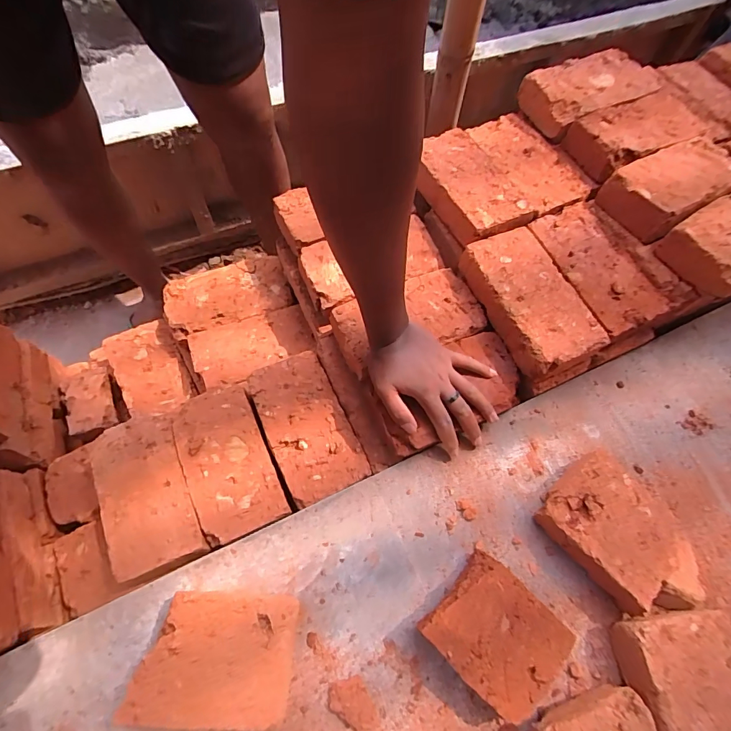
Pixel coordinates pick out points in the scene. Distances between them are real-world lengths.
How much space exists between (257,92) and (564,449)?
63.6 centimetres

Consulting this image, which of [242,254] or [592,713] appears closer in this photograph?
[592,713]

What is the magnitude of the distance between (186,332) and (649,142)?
0.701 metres

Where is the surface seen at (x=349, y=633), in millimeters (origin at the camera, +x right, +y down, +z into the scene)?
(-17, 281, 443)

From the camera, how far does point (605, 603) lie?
0.462 metres

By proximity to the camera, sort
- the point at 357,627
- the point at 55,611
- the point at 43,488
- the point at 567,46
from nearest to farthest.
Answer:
the point at 357,627 → the point at 55,611 → the point at 43,488 → the point at 567,46

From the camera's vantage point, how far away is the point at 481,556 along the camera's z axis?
45.4 centimetres

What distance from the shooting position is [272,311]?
68.2 centimetres

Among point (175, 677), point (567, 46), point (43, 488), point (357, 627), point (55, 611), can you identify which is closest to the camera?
point (175, 677)

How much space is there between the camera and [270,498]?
52.0 centimetres

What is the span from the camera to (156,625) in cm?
44.0

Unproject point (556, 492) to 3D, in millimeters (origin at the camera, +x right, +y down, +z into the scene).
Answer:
(214, 143, 475)

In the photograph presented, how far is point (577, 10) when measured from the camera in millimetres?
1156

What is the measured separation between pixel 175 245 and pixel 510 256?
2.687 feet

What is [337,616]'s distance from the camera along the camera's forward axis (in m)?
0.448

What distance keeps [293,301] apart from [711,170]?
585 millimetres

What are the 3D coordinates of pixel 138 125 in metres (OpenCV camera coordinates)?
(-0.414, -0.438, 0.769)

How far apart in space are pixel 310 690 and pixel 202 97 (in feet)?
2.384

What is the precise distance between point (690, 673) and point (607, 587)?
0.090 metres

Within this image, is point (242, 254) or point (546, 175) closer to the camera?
point (546, 175)

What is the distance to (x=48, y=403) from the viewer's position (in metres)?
0.647

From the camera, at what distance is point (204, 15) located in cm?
49.0

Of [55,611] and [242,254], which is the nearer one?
[55,611]
